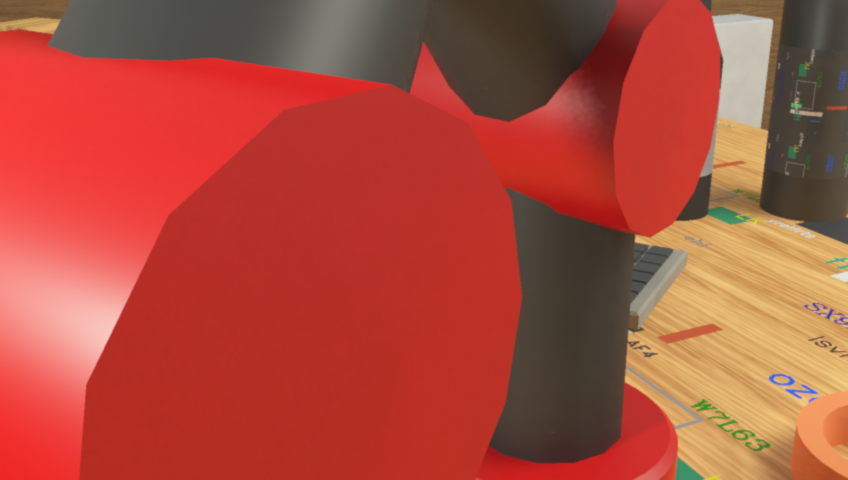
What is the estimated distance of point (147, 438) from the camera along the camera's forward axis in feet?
0.378

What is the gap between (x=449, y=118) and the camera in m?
0.150

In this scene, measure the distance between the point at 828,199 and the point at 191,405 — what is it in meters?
0.794

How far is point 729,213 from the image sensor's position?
84.5cm

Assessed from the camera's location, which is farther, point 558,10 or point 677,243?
point 677,243

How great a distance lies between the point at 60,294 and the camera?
0.115m

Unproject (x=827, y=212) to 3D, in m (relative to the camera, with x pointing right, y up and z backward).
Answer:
(0.354, 0.024, -0.817)

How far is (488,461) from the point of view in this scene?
1.389 feet

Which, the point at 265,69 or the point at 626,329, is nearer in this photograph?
the point at 265,69

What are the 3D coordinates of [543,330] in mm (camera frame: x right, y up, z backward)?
(51, -39, -398)

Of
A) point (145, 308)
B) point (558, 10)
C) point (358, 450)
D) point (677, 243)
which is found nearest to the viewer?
point (145, 308)

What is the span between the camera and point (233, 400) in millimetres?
125

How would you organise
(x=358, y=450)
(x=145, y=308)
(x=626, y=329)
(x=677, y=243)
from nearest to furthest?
(x=145, y=308) → (x=358, y=450) → (x=626, y=329) → (x=677, y=243)

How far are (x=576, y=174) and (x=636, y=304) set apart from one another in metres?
0.300

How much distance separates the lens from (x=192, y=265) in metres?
0.115

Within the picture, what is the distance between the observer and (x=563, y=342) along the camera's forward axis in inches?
15.75

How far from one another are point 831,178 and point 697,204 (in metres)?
0.114

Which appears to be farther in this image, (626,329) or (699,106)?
(626,329)

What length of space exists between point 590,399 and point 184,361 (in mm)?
319

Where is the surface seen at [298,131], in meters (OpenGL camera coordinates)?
(-0.017, 0.014, -0.124)

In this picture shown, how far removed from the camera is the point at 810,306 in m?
0.657

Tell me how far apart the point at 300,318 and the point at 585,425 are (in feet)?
1.008

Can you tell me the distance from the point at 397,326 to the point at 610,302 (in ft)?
0.866
